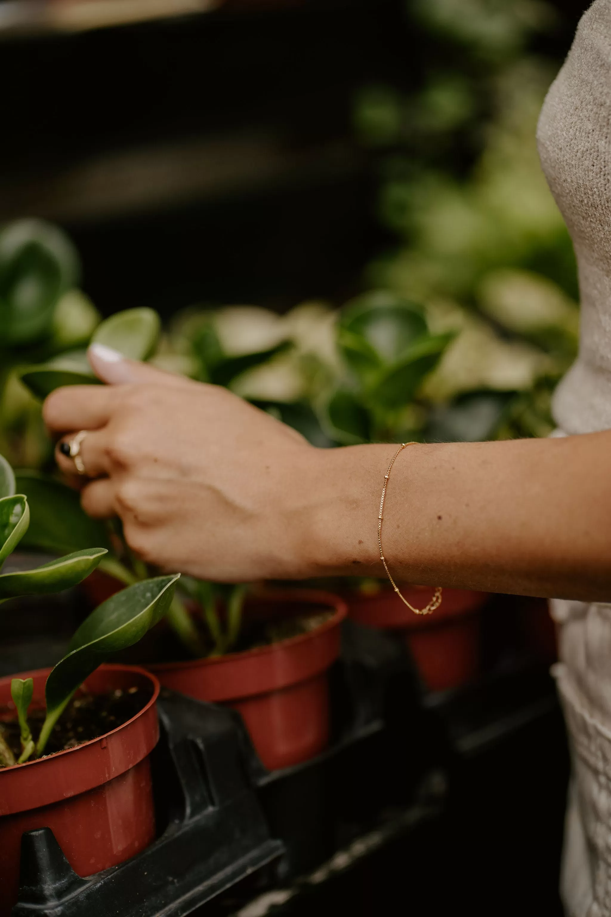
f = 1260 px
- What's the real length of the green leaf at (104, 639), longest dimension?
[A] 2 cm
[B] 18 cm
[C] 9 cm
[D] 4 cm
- [C] 9 cm
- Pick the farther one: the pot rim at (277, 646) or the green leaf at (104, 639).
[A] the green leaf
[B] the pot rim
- [B] the pot rim
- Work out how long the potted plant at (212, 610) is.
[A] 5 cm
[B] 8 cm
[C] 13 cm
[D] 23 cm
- [D] 23 cm
